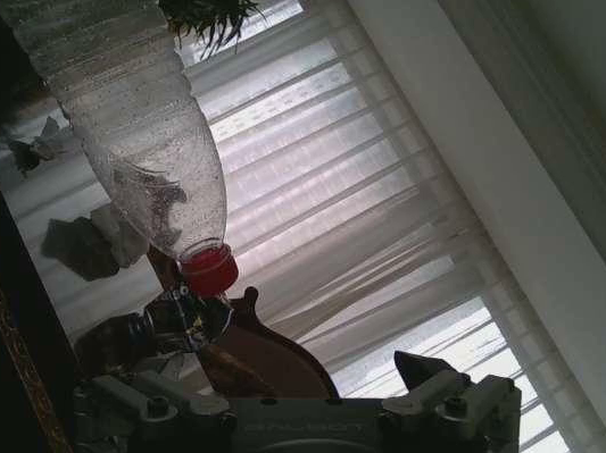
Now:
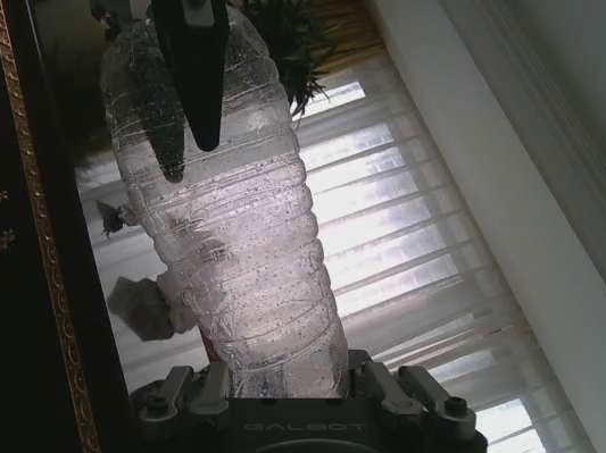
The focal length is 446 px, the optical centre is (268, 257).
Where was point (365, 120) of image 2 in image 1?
[306, 38]
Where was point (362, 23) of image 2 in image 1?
out of view
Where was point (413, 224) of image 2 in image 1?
[366, 140]
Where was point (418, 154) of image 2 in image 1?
[364, 68]
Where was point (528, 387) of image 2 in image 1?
[486, 285]
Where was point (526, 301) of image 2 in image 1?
[479, 204]
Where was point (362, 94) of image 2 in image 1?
[299, 9]
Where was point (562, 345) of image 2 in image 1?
[513, 241]
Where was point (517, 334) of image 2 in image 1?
[473, 237]
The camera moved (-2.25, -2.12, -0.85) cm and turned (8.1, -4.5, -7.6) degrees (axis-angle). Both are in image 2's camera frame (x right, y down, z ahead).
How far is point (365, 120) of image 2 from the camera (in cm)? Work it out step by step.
Match in image 1: (306, 38)
Lens distortion: small
Corrected for the turn = (306, 38) rotated by (-8.1, 4.5, 7.6) degrees = (362, 118)
Parallax in x = 362 - 365 = -3 px, too small to triangulate
Depth ≈ 294.9 cm
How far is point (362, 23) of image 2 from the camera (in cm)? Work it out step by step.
Match in image 1: out of view, so can't triangulate
Depth ≈ 296.5 cm
